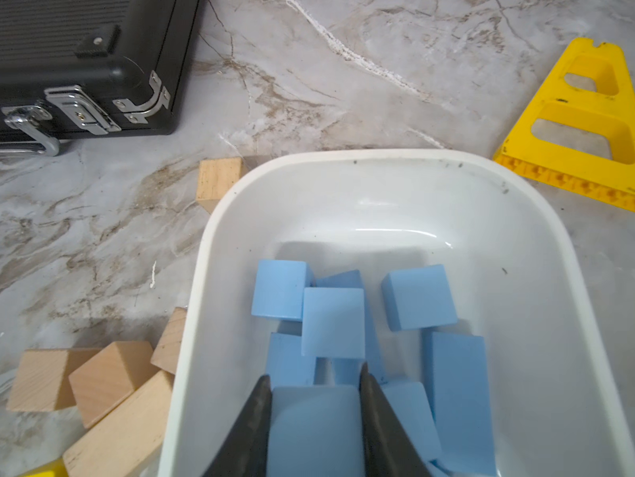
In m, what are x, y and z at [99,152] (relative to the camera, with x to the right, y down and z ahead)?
(-0.190, -0.070, 0.231)

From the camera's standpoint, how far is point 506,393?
140mm

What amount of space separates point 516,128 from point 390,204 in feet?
0.378

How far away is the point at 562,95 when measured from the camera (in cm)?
19.6

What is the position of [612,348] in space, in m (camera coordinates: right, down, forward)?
(0.172, 0.060, 0.156)

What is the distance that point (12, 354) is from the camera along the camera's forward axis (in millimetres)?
182

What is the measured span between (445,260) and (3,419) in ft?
0.980

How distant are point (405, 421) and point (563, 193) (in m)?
0.183

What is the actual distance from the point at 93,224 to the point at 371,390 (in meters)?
0.237

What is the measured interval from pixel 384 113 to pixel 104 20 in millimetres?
216

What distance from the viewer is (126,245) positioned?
0.202 metres

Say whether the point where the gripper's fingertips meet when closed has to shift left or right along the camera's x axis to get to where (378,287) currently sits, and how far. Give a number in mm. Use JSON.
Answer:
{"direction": "right", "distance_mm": 39}

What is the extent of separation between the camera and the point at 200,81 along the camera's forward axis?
0.818ft

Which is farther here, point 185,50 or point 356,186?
point 185,50

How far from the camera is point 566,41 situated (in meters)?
0.233

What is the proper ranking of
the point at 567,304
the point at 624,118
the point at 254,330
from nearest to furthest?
1. the point at 567,304
2. the point at 254,330
3. the point at 624,118

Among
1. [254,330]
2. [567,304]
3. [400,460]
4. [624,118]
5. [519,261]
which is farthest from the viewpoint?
[624,118]

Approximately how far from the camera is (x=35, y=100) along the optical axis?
0.626 ft

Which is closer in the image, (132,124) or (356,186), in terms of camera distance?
(356,186)

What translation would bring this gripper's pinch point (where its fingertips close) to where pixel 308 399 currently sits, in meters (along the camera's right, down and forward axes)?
(-0.003, -0.005, -0.015)

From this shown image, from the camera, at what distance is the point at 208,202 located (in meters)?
0.180

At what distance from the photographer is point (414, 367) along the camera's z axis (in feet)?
0.517

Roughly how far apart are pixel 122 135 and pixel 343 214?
0.202 metres

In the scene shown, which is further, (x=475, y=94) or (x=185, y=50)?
(x=185, y=50)

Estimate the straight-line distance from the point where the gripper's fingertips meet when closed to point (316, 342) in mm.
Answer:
29

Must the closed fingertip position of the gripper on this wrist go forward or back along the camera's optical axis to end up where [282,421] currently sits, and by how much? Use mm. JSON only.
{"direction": "back", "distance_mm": 18}

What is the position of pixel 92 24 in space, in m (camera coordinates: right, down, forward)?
(-0.161, -0.142, 0.189)
